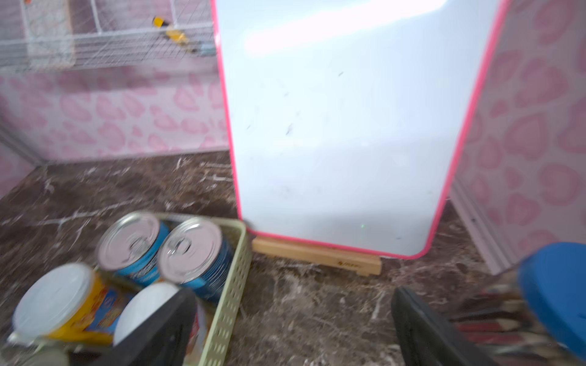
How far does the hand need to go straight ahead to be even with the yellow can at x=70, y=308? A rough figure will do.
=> around 7 cm
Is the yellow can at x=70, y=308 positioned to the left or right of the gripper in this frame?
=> left
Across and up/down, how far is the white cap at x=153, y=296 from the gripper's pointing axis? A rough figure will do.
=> left: 15 cm, down: 11 cm
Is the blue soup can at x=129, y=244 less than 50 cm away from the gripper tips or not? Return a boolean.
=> true
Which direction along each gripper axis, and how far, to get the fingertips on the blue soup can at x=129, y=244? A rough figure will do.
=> left: 23 cm, down: 11 cm, forward: 16 cm
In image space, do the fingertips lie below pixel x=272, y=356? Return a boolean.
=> false
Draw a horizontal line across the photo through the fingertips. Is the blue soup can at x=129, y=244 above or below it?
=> above
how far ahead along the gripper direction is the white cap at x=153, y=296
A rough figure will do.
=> around 8 cm
